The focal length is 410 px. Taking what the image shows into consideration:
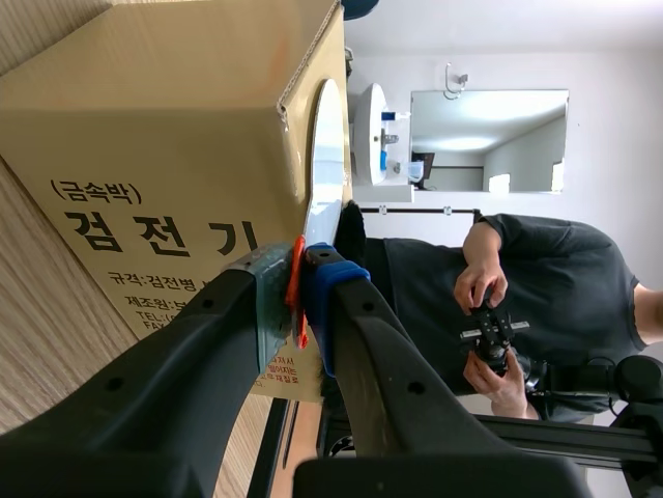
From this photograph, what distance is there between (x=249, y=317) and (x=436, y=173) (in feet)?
8.721

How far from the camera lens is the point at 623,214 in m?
2.192

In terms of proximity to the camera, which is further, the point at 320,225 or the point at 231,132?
the point at 320,225

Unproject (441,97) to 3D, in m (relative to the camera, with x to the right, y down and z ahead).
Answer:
(0.587, -0.847, 2.285)

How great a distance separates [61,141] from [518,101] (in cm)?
250.4

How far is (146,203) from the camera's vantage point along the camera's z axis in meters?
0.134

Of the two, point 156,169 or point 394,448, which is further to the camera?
point 156,169

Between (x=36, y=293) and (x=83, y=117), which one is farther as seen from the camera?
(x=36, y=293)

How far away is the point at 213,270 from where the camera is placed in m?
0.154

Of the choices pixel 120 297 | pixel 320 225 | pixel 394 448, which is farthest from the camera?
pixel 120 297

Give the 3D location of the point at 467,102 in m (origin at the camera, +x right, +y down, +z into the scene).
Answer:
(0.737, -0.821, 2.293)

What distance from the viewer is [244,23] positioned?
149 millimetres

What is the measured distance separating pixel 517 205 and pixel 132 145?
2.435 metres

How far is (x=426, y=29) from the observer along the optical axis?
2.033 meters

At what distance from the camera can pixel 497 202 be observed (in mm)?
2310

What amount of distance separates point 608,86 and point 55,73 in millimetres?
2619

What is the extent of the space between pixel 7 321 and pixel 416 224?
2.207 meters

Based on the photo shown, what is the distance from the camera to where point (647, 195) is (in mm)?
2158

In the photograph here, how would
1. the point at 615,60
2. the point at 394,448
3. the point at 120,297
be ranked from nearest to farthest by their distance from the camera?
1. the point at 394,448
2. the point at 120,297
3. the point at 615,60

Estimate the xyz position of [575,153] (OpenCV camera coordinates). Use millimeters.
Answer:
(1294, -511, 2187)

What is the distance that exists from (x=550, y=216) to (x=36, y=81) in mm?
2498

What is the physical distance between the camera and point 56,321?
158 mm

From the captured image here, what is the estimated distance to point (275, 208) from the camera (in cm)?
12.5
